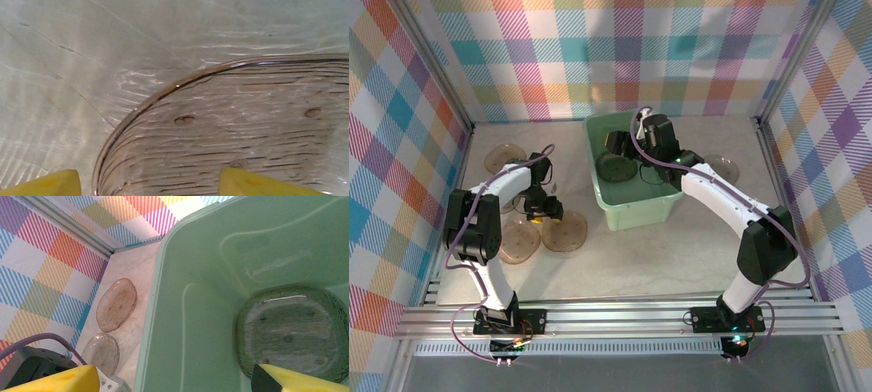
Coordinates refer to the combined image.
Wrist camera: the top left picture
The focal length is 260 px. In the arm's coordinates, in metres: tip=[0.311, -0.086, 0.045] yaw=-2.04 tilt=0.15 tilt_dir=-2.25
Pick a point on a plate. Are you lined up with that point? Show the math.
Plate: pixel (237, 136)
Going straight down, the gripper lands at: (139, 133)
Error right in the picture ~ 0.047 m
Error up in the picture ~ -0.007 m
Picture right, in the arm's axes = (cos(yaw), sin(yaw)) = (cos(-2.04), sin(-2.04)) = (-0.452, -0.892)
Picture up, in the arm's axes = (-sin(yaw), cos(yaw)) = (0.892, -0.452)
Move = error right * picture right + error up * picture up = 0.047 * (-0.452, -0.892) + (-0.007) * (0.892, -0.452) = (-0.027, -0.039) m
Target = tip + move = (0.311, -0.086) + (-0.027, -0.039) = (0.284, -0.125) m
Length of the move = sqrt((-0.027)**2 + (-0.039)**2) = 0.047 m
Lined up (within 0.02 m)? 0.047 >= 0.02, so no
